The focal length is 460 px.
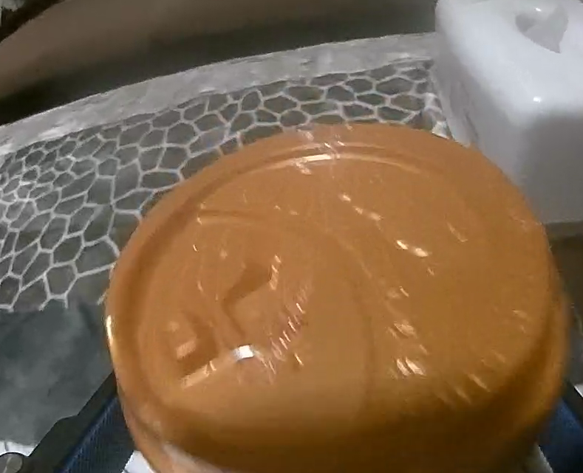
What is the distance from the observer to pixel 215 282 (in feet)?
0.256

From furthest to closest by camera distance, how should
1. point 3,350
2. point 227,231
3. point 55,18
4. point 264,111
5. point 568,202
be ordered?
point 55,18 > point 264,111 > point 3,350 > point 568,202 > point 227,231

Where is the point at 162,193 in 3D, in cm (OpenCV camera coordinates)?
(-9.6, -3.1, 32.7)

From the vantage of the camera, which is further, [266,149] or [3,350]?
[3,350]

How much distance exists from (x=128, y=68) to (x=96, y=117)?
565mm

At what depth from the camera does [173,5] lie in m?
0.871

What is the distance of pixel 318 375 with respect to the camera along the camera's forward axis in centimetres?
6.4

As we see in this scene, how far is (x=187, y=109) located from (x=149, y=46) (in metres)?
0.609

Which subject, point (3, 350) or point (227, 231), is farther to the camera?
point (3, 350)

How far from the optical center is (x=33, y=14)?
3.986 feet

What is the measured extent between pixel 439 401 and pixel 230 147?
313 millimetres

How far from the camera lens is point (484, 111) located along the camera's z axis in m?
0.205

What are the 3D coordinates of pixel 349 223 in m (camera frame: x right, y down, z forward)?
(0.010, -0.002, 0.080)

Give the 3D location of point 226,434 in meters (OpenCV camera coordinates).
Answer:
(-0.010, 0.029, 0.062)

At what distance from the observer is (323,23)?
0.849m

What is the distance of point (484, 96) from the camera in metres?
0.202

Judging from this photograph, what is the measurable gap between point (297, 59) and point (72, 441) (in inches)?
16.99

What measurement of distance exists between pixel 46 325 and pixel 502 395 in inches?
10.90

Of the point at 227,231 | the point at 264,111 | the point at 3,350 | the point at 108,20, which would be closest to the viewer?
the point at 227,231

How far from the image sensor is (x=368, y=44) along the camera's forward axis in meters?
0.440

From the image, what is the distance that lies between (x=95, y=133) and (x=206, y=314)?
1.373 ft

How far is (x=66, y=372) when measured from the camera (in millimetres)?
231

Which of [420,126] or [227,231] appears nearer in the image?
[227,231]
